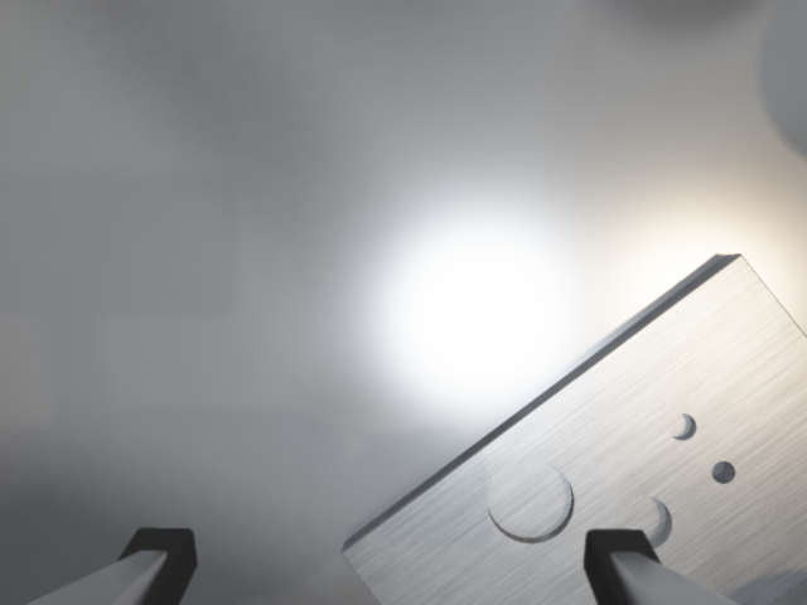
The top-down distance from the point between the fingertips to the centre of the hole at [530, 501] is 3 cm.
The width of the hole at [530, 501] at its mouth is 2 cm.
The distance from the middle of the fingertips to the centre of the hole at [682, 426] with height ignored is 7 cm.
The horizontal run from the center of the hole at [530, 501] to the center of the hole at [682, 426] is 4 cm.
